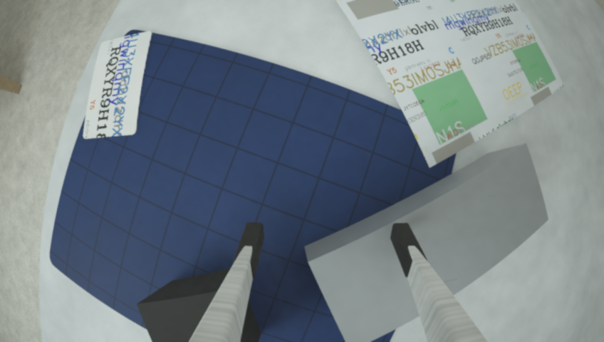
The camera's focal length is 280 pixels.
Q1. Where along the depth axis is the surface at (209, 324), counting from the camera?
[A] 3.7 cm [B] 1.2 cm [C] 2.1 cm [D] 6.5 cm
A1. [D]

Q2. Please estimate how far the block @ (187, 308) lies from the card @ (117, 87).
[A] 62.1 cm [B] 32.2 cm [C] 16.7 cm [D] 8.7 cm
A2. [C]

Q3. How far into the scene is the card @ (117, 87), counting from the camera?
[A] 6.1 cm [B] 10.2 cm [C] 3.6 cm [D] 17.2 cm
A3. [D]

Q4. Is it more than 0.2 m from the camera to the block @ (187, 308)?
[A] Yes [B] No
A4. [B]

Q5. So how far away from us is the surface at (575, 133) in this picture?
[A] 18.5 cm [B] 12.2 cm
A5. [A]

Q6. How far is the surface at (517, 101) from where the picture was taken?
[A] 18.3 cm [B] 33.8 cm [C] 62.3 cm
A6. [A]

